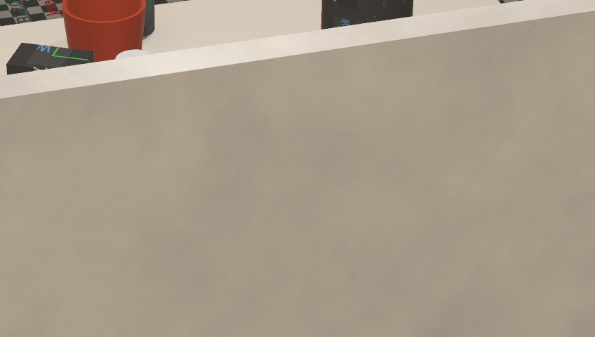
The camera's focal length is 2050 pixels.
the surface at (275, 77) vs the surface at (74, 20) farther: surface at (74, 20)
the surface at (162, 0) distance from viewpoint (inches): 150.9
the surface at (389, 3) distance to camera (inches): 65.8
